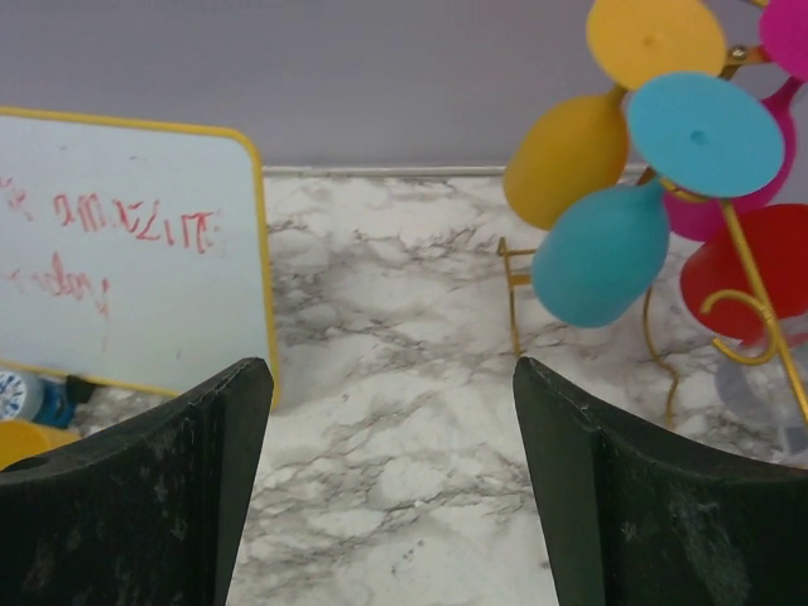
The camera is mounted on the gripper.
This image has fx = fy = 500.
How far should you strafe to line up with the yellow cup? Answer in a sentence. The arm's lateral step to align the jaws with the yellow cup is 304 mm left.
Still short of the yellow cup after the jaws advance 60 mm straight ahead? yes
